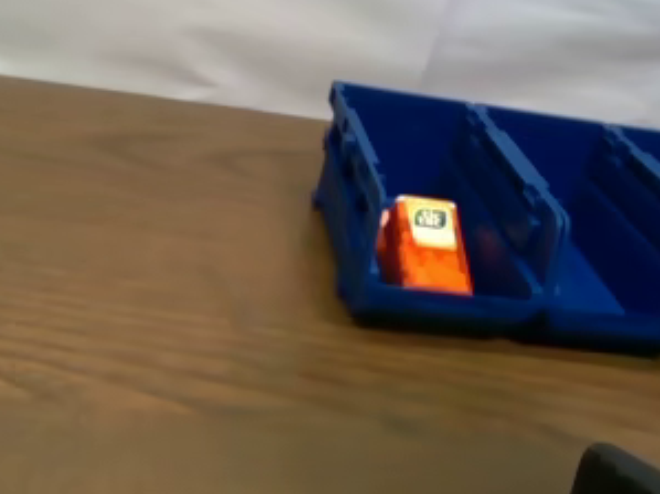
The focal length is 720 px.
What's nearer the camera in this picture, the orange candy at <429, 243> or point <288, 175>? Closer: the orange candy at <429, 243>
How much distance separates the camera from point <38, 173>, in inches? It's 17.9 in away.
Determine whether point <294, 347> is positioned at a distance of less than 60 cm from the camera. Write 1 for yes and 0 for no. 1
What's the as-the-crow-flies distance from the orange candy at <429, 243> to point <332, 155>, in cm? roughly 10.0 cm
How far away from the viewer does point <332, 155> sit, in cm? Depth: 46.9 cm.
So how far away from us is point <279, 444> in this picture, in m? Maybe 0.320 m.
